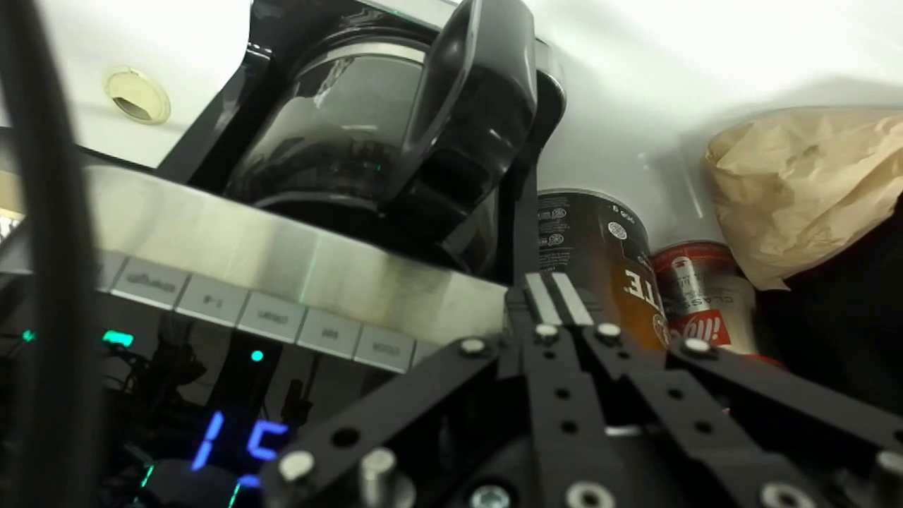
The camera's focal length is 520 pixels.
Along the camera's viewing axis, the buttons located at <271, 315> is 15 centimeters out.
